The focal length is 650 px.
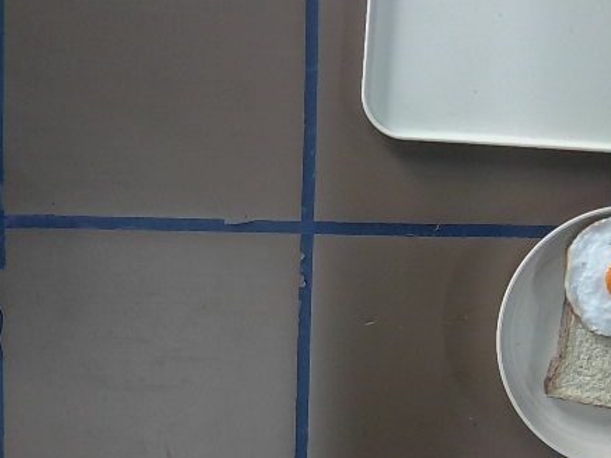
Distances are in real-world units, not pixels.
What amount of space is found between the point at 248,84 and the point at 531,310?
0.281 metres

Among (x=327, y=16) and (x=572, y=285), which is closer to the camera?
(x=572, y=285)

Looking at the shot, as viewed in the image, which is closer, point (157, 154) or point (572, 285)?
point (572, 285)

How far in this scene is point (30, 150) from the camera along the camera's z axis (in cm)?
51.7

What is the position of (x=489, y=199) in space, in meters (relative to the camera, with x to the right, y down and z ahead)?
(0.144, -0.023, 0.505)

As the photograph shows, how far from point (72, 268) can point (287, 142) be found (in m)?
0.197

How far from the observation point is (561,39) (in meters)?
0.503

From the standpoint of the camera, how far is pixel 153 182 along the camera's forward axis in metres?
0.513

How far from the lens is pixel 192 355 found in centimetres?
51.1

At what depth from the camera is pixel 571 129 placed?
1.646 ft

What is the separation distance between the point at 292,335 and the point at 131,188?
17.1 cm

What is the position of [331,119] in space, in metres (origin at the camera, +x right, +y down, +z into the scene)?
(0.020, -0.085, 0.509)

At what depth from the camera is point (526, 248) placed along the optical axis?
504 millimetres

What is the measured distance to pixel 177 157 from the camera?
51.3 centimetres

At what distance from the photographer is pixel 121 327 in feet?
1.684

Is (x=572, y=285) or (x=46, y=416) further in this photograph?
(x=46, y=416)

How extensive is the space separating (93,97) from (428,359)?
1.093 feet

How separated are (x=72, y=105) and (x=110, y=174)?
0.061m

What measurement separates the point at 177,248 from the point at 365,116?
17.9cm

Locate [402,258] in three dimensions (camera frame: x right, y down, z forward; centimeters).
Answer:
(7.6, 2.3, 50.6)

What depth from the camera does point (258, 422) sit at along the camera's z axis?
50.9 centimetres
